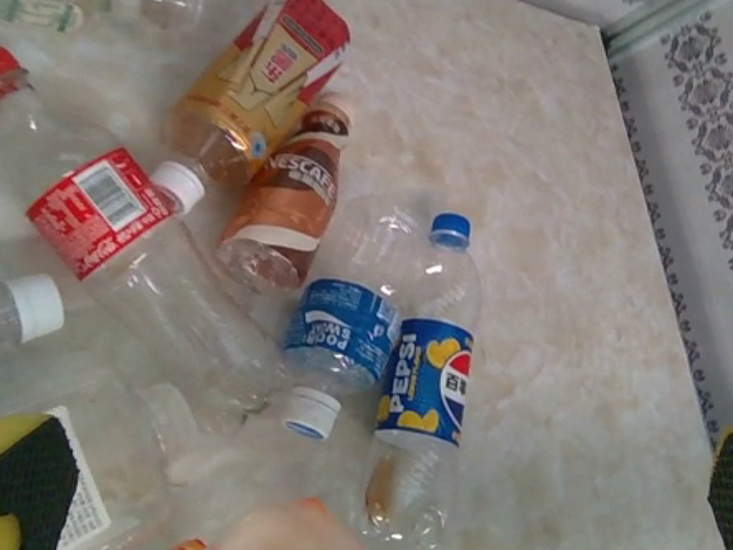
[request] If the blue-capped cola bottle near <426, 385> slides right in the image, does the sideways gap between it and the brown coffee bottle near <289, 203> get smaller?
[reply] no
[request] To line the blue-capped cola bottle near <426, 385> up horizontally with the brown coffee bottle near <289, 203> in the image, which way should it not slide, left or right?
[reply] right
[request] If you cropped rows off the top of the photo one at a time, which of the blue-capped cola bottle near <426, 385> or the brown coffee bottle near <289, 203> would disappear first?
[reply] the brown coffee bottle
